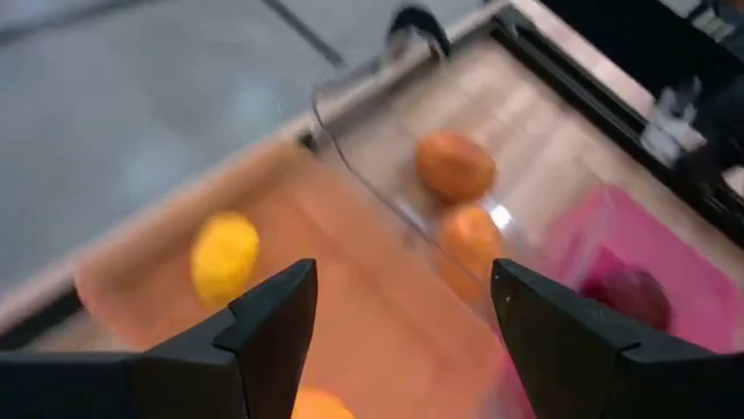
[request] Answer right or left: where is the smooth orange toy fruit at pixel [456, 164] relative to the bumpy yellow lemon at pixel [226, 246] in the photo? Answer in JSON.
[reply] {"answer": "right"}
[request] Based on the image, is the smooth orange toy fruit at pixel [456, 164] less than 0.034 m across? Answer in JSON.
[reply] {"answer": false}
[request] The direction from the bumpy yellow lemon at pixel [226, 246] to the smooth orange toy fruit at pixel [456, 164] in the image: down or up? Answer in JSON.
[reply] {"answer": "up"}
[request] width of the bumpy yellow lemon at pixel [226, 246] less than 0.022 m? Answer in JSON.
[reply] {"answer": false}
